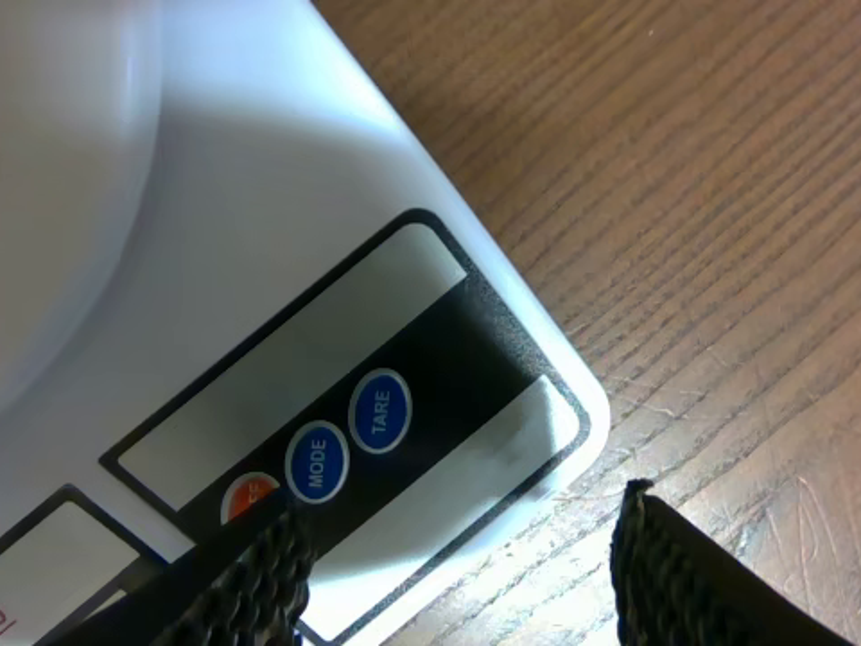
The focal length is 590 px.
1. Depth reading at the white scale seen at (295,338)? Reply in plain English.
That's 97 mm.
2. How much should the claw move across and up or down to aim at the white scale? Reply in plain English.
28 mm left and 27 mm up, roughly.
